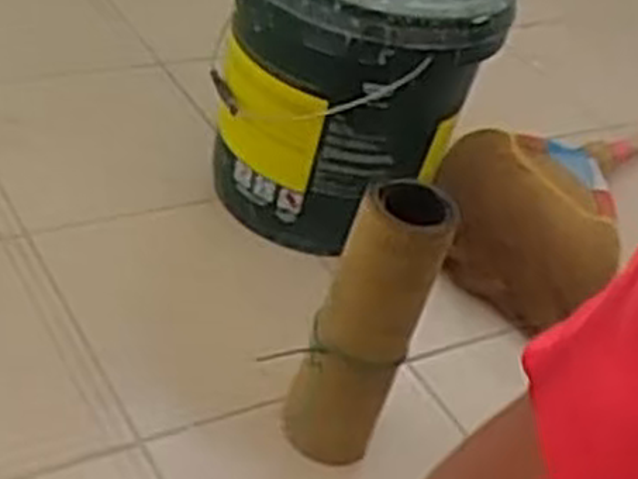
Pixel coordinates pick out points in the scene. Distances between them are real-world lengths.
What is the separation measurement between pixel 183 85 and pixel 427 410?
0.721m

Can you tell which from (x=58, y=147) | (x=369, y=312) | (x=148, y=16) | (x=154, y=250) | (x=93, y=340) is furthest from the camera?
(x=148, y=16)

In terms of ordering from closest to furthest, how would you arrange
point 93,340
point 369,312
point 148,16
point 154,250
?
1. point 369,312
2. point 93,340
3. point 154,250
4. point 148,16

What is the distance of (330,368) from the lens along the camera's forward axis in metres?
0.934

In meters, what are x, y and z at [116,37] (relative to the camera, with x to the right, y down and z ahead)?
(-0.319, -0.318, 1.656)

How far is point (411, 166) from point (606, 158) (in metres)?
0.459

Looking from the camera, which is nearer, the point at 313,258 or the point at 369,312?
the point at 369,312

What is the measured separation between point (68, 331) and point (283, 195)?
0.290 m

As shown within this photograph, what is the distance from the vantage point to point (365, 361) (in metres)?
0.932

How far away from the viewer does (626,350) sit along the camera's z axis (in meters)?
0.310

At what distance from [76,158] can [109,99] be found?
0.180m

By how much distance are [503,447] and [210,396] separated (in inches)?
29.03

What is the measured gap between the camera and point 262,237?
1.277 metres

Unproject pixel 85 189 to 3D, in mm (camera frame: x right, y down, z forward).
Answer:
(-282, -60, 1280)

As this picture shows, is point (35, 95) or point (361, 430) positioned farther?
point (35, 95)

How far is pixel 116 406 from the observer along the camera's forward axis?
40.91 inches

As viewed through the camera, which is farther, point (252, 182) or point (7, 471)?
point (252, 182)

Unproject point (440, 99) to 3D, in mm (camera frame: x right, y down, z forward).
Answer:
(130, -150, 1143)

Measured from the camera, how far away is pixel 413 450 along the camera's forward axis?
1029 mm

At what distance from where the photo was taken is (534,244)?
131.2cm

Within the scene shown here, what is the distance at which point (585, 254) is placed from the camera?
1.355 meters

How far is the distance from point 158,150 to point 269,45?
0.324 meters

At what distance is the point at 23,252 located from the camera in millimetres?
1168
